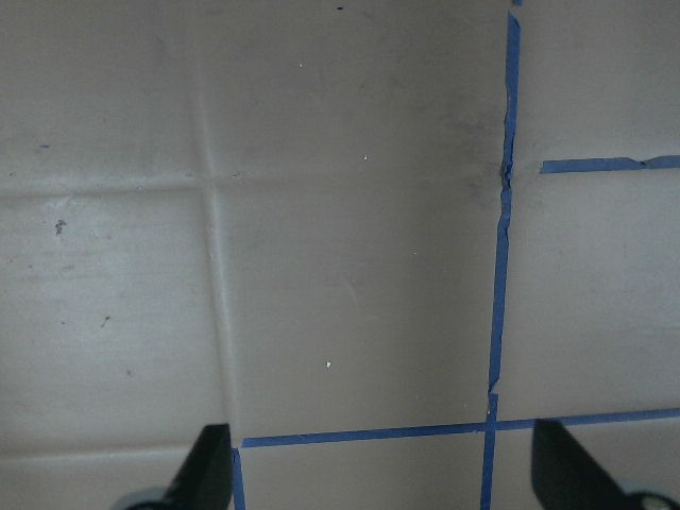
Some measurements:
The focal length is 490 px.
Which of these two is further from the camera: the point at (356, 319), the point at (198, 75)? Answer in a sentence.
The point at (356, 319) is the farther one.
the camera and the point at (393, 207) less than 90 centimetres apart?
yep
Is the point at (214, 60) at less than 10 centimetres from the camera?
nope
